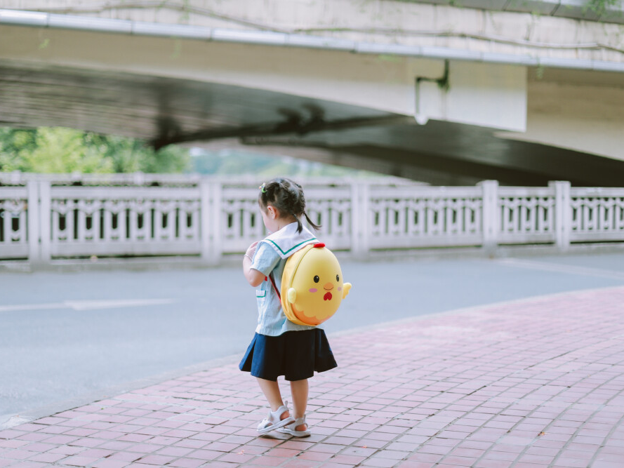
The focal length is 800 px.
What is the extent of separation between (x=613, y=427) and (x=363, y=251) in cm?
1005

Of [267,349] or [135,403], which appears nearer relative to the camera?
[267,349]

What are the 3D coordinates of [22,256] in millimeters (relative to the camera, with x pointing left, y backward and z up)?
(4364, -12002, -339)

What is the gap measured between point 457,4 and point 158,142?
63.0 feet

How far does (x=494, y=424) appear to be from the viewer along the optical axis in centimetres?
435

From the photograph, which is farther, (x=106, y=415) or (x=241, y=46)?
(x=241, y=46)

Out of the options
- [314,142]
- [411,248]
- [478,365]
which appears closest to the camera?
[478,365]

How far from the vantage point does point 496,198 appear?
49.8 feet

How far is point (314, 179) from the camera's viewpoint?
35938 mm

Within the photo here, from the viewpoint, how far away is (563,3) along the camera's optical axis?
16682 millimetres

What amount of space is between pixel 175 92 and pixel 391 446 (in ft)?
50.1

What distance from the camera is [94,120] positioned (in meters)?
27.4

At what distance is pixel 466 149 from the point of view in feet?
77.9

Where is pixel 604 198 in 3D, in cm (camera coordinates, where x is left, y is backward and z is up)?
(-598, -1631, 73)

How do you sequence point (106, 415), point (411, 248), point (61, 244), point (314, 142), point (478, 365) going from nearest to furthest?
point (106, 415)
point (478, 365)
point (61, 244)
point (411, 248)
point (314, 142)

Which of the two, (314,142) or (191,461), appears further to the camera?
(314,142)

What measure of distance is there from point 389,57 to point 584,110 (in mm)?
7229

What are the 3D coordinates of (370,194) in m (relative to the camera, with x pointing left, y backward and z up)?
(-1.05, -14.15, 0.70)

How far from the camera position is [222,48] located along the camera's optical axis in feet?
50.4

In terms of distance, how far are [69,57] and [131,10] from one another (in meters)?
1.60

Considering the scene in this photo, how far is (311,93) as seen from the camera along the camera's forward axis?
53.4ft

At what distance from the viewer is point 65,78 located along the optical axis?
16865mm

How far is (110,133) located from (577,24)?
19683 mm
